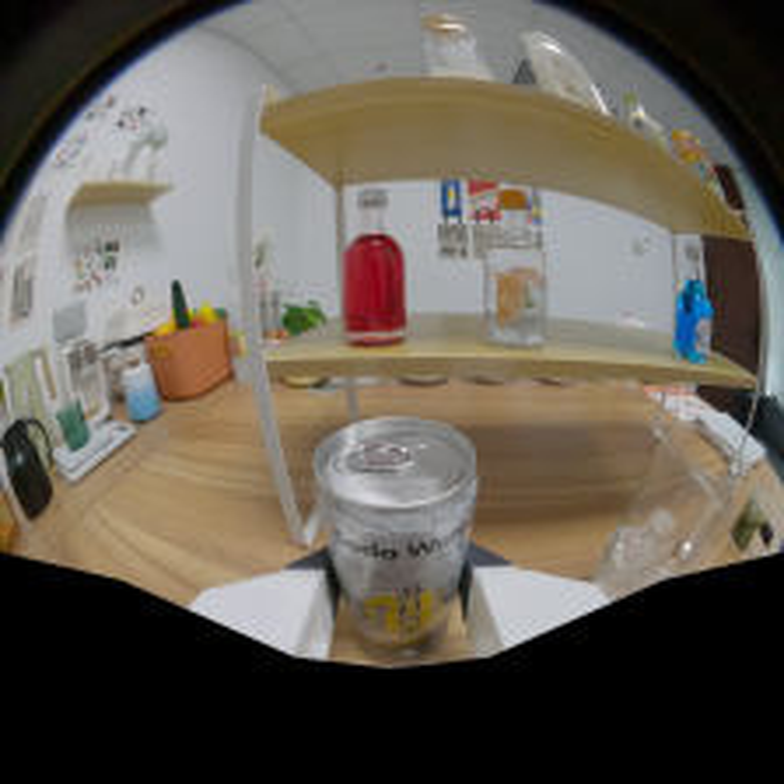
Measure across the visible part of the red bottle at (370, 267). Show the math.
Real size ≈ 3.5 cm
Opposite edges: (344, 267), (404, 267)
Apparent size = 404 − 344 = 60 px
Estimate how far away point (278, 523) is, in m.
0.251
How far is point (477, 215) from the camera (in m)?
1.645
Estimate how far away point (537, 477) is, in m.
0.298
